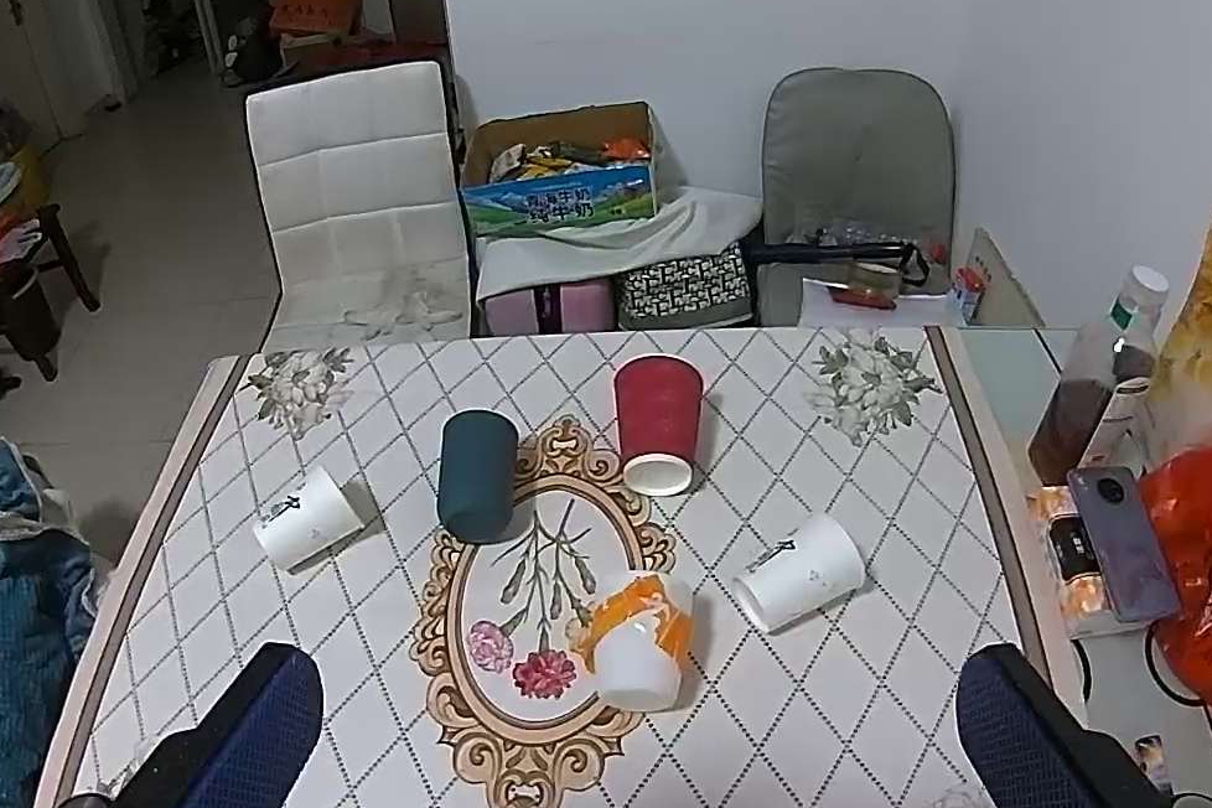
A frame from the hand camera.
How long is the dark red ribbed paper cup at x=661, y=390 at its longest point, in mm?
130 mm.
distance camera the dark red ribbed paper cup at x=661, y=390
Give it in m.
0.700 m.
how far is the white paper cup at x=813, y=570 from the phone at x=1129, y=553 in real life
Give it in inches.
11.5 in.
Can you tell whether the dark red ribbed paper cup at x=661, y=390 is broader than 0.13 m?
No.
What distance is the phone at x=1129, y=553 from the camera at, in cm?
56.4 cm.
